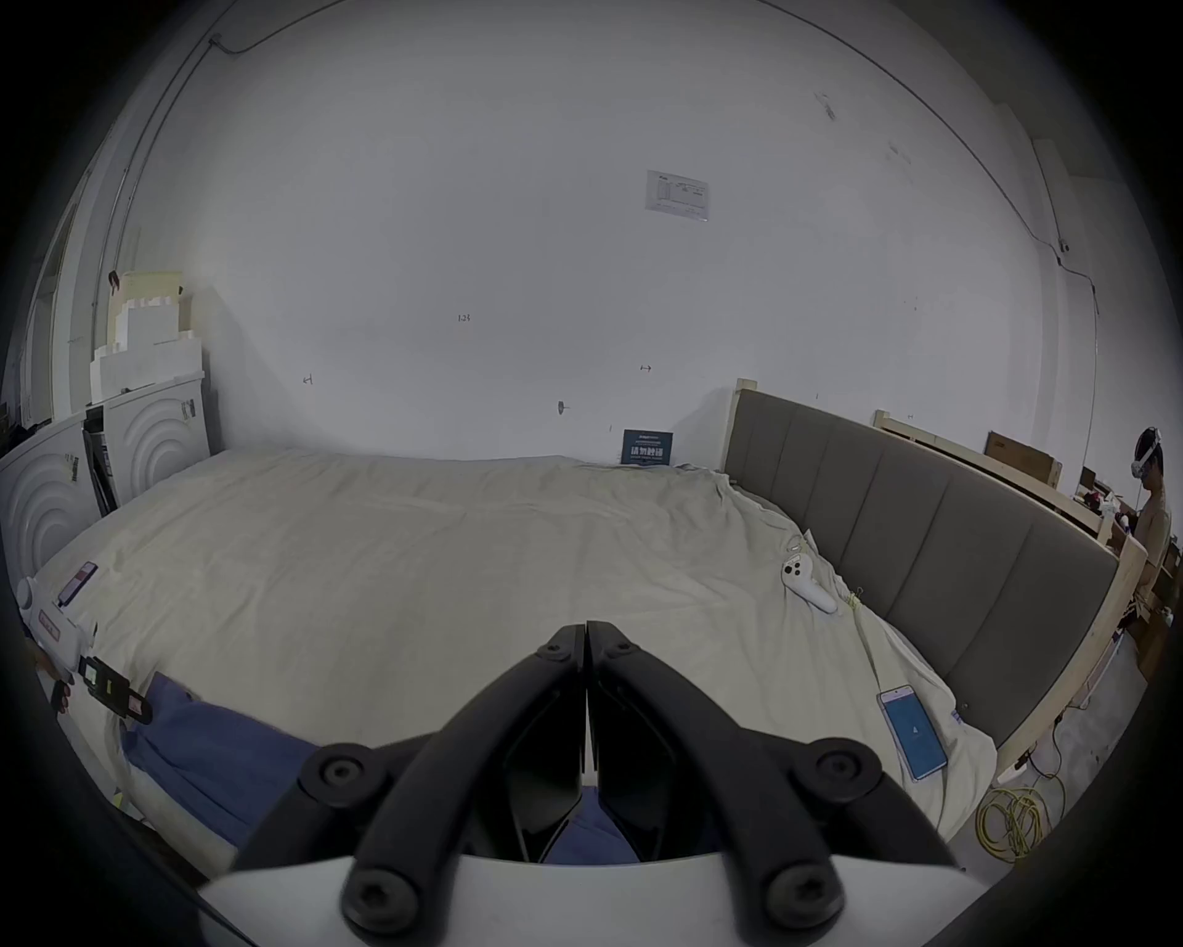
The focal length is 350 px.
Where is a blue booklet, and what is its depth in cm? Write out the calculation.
Position in the image: (647, 449)
Edge pixels: (622, 446), (671, 449)
Apparent size = √((671 − 622)² + (449 − 446)²) = 49 px
Actual size ≈ 17.9 cm
Distance = focal length × actual size / apparent size = 350 × 17.9 / 49 = 127.9 cm
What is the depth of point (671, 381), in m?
1.149
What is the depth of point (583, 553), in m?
0.630
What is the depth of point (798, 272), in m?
1.036
